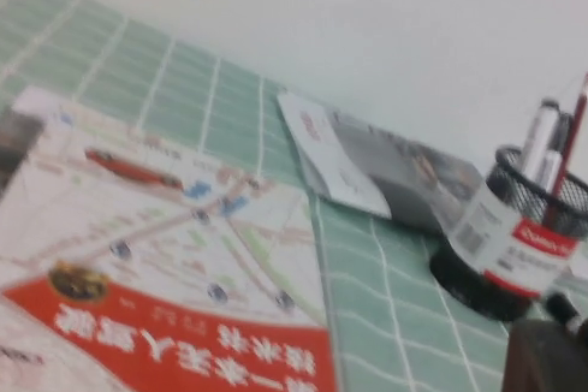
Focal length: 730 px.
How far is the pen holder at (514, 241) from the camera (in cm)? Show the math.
Real span ≈ 9.7 cm
Opposite edges: (477, 311), (549, 194)
Span in pixels = √((549 − 477)² + (311 − 194)²) = 137 px
Depth = focal length × real span / span in pixels = 730 × 9.7 / 137 = 51.7 cm
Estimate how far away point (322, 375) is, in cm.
34.8
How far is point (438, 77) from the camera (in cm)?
80.0
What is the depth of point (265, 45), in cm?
78.2
